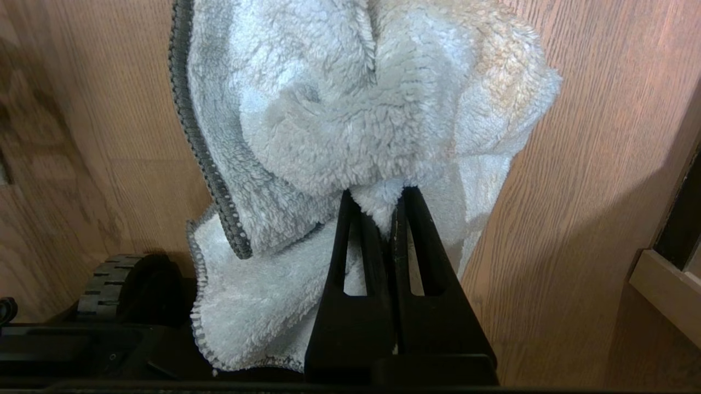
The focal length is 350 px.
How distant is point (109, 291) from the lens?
0.42 m

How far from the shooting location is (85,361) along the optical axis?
325 millimetres

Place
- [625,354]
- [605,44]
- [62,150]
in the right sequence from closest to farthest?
[605,44]
[62,150]
[625,354]

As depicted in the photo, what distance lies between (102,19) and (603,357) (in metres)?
0.90

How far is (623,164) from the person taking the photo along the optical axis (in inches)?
18.06

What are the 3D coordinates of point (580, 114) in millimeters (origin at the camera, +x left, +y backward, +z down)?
(-291, -431, -98)

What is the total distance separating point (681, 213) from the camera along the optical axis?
1.501ft

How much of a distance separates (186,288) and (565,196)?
1.871 ft

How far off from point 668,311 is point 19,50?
0.89 m

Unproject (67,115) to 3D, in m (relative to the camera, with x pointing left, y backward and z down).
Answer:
(0.358, -0.451, -0.100)

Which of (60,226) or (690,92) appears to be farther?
(60,226)

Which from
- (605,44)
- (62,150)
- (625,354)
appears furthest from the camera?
(625,354)

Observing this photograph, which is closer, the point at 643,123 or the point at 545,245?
the point at 643,123

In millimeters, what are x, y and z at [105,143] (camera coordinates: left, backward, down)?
(319, -464, -65)

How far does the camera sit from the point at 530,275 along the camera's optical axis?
52.7 centimetres

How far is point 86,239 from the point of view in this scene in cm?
52.6

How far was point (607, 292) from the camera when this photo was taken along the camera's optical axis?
54.3 cm

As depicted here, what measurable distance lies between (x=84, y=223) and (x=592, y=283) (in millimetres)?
774

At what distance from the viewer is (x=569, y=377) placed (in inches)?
24.33

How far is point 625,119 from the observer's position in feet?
1.43

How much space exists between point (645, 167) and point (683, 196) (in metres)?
0.06

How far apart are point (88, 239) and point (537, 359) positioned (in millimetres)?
755

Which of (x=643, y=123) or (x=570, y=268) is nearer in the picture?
(x=643, y=123)
